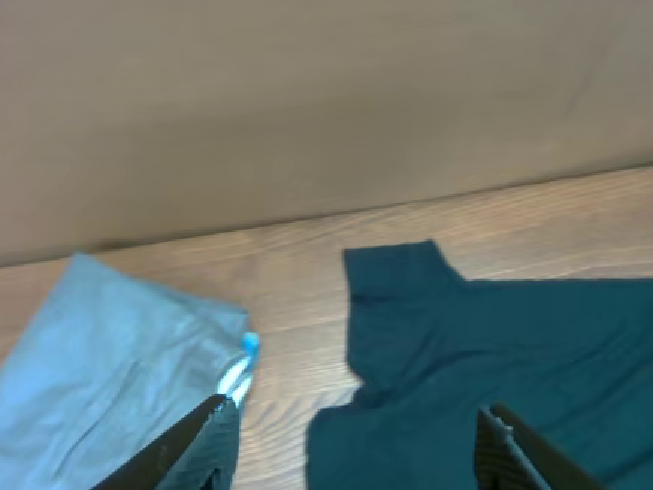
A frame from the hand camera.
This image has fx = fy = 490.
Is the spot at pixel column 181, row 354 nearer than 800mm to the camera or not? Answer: yes
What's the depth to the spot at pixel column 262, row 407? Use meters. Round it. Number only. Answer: 0.58
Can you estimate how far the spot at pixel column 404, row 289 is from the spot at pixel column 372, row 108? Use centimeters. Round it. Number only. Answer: 25
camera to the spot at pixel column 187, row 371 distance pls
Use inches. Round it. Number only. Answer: 20
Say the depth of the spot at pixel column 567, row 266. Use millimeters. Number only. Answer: 645
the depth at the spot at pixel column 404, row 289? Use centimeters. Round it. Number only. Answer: 65
